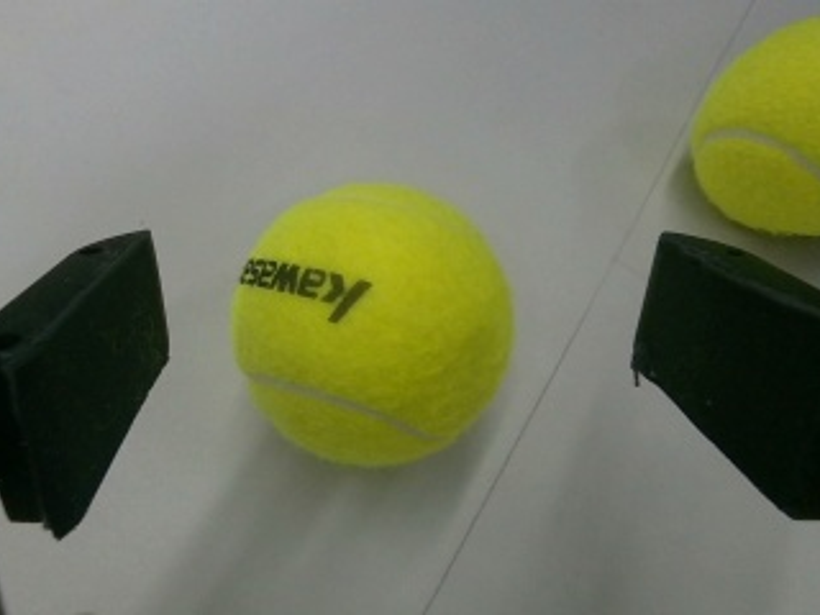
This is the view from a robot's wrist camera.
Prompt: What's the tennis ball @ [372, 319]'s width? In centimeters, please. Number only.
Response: 5.9

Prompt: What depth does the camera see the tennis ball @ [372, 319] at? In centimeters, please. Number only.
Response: 10.4

